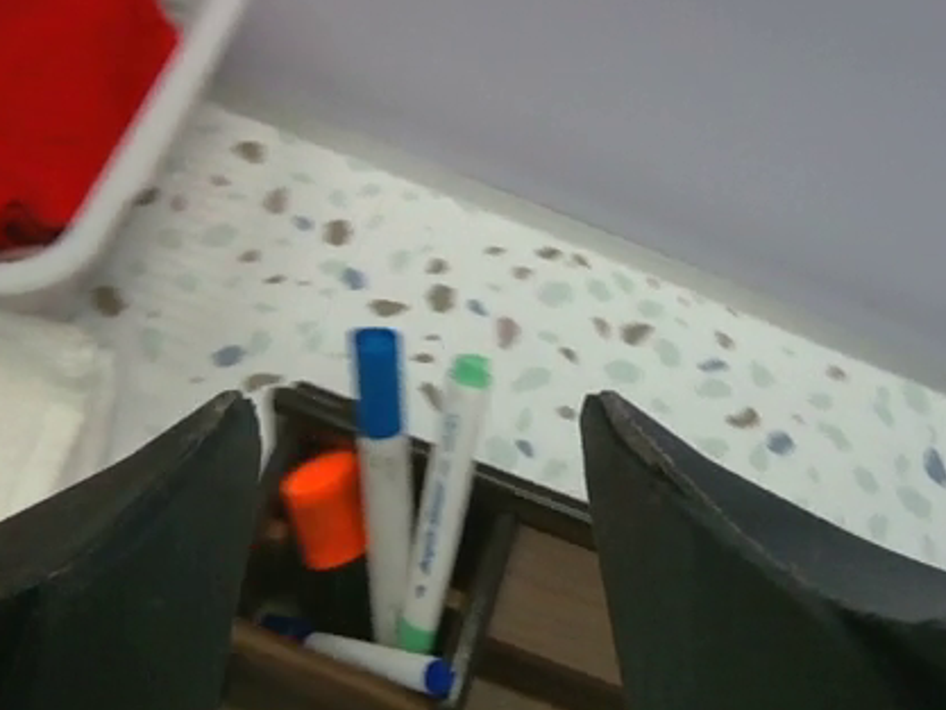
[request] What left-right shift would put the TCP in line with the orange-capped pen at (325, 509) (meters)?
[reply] left: 0.030 m
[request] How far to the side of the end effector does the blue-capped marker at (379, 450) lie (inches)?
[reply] left: 0.5 in
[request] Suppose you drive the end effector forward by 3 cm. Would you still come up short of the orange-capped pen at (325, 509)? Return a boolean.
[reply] true
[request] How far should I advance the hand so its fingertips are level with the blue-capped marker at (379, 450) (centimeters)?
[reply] 5.6 cm
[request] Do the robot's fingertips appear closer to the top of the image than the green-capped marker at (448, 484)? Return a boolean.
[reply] true
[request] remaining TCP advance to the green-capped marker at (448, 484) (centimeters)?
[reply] 4.9 cm
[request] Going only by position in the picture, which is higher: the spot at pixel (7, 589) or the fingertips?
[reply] the fingertips
